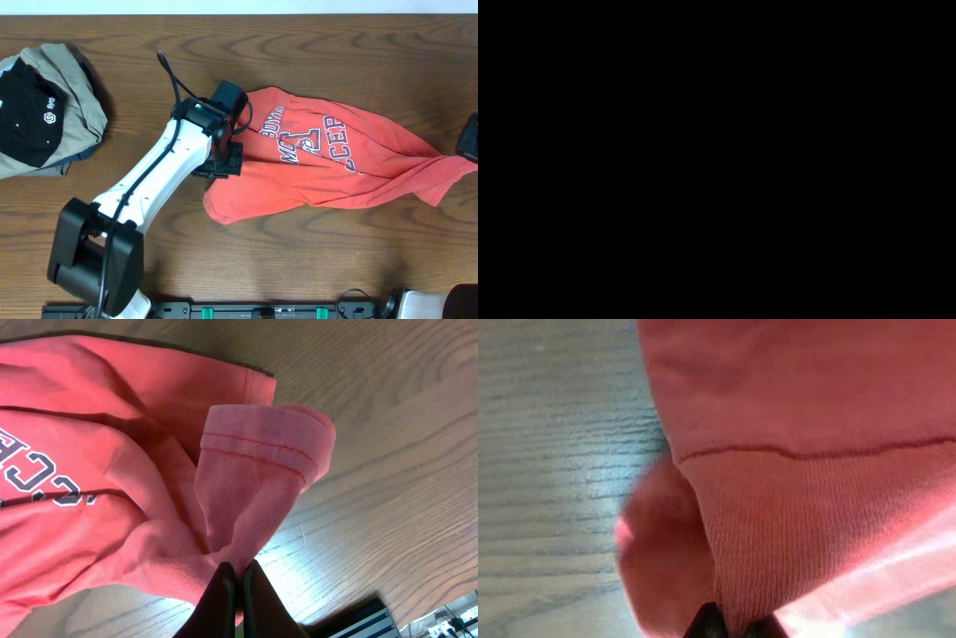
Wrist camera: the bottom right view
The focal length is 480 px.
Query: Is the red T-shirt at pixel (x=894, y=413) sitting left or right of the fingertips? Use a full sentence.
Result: Compared with the jaws, the red T-shirt at pixel (x=894, y=413) is off to the right.
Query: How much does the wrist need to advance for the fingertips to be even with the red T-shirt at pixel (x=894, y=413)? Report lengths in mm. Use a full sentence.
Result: In the pointing direction, the distance still to close between the jaws and the red T-shirt at pixel (x=894, y=413) is 85 millimetres.
